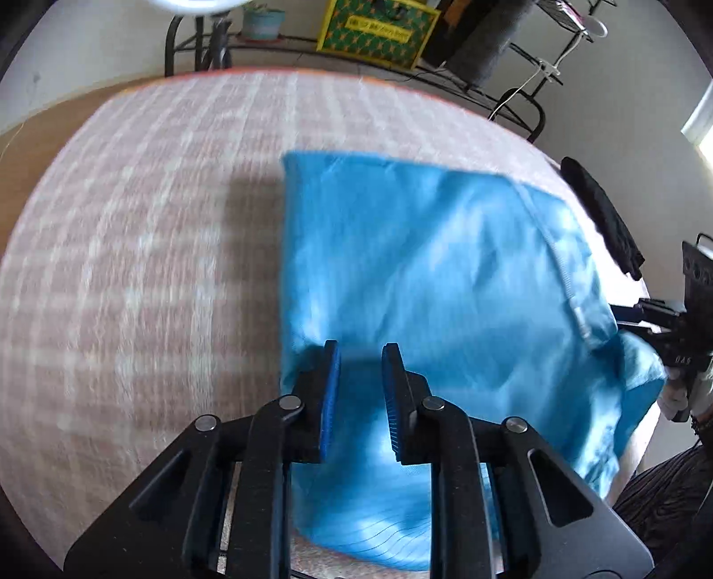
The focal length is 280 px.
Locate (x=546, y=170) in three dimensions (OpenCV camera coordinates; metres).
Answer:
(0.379, -0.234, 0.412)

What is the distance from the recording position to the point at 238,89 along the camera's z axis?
10.10 inches

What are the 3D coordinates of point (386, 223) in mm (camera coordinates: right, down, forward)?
(17, -37, 150)

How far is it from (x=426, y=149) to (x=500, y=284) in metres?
0.194

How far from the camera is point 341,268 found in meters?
0.135

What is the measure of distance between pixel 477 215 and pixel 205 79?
0.401 meters

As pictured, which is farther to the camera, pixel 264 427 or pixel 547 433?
pixel 547 433

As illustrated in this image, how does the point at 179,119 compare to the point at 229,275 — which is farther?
the point at 179,119

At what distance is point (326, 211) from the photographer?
0.146 meters

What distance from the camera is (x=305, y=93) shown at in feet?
0.898

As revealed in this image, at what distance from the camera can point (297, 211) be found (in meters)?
0.142

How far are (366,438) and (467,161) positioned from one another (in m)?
0.316

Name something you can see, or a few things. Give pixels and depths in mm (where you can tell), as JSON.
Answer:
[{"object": "black cloth", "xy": [601, 219]}, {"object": "large bright blue garment", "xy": [423, 267], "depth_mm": 145}, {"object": "pink plaid bed cover", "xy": [133, 267], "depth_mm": 138}]

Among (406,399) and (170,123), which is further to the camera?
(170,123)

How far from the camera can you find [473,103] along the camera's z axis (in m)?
0.897

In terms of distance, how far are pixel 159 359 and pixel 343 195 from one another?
14.3 centimetres

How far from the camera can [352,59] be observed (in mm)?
643

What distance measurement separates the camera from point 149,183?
168 millimetres
